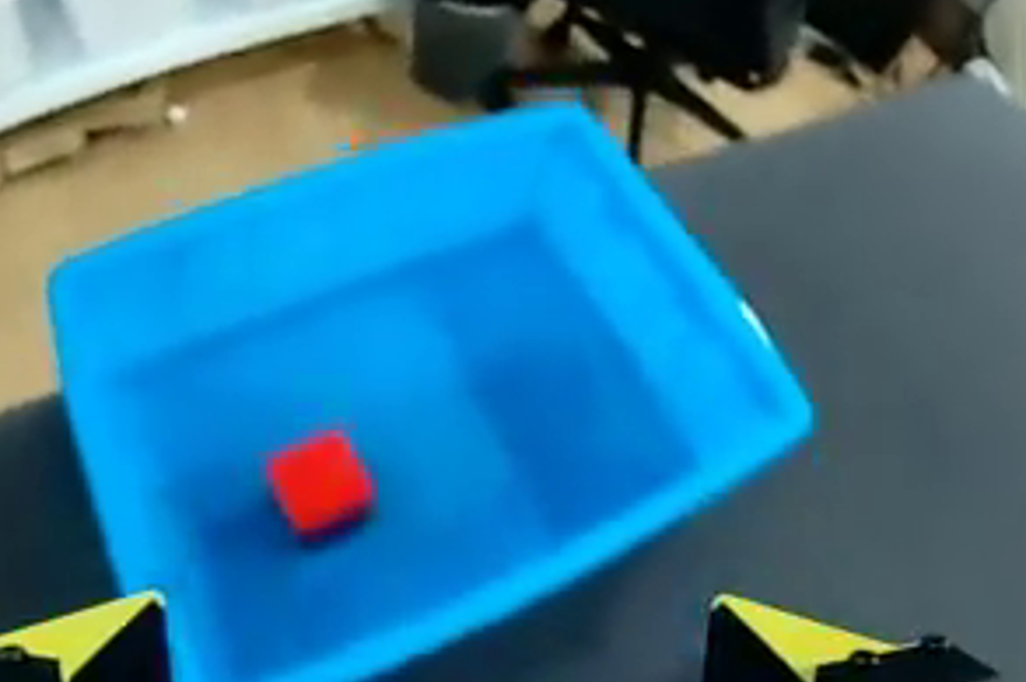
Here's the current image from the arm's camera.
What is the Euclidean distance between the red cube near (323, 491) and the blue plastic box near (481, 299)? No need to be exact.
Approx. 12 cm

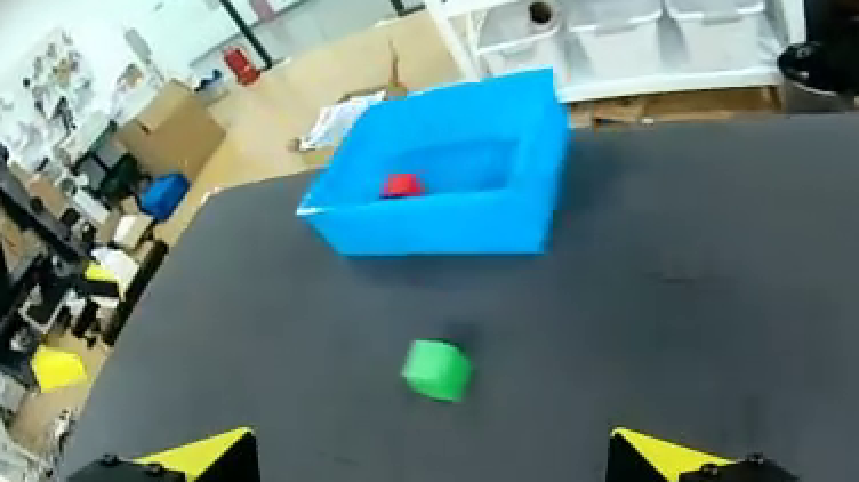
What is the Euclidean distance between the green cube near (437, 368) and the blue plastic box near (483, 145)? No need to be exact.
Approx. 27 cm

